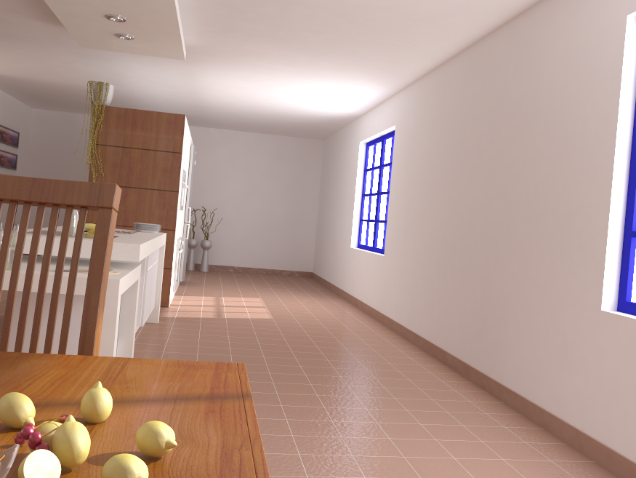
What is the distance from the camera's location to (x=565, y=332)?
3.41m

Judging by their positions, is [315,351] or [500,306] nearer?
[500,306]

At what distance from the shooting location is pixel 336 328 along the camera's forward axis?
629 centimetres

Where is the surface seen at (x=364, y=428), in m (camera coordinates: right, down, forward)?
(0.23, 0.95, 3.26)

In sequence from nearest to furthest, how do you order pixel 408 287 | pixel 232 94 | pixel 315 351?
pixel 315 351 → pixel 408 287 → pixel 232 94

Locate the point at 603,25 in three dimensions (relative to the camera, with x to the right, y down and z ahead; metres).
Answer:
(1.47, -1.10, 3.28)

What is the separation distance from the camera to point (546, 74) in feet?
12.5

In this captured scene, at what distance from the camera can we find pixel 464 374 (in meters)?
4.65

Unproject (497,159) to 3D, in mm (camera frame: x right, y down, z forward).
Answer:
(1231, -543, 4401)

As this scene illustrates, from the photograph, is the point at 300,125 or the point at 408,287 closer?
the point at 408,287

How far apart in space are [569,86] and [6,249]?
10.2ft

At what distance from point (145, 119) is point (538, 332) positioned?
4.53m

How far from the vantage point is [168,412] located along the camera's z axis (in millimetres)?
889

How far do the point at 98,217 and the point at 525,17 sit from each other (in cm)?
359

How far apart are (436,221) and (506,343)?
1.65 meters

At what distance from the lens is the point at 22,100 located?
997 centimetres

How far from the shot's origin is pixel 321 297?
346 inches

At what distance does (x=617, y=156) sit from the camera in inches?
122

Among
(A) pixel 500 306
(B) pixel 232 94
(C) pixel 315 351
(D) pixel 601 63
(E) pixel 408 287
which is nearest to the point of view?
(D) pixel 601 63

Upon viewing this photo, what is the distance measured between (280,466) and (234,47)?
4068 millimetres

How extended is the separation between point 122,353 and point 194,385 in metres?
3.29

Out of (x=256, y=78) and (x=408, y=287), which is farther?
(x=256, y=78)

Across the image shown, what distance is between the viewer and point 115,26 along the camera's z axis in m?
4.87
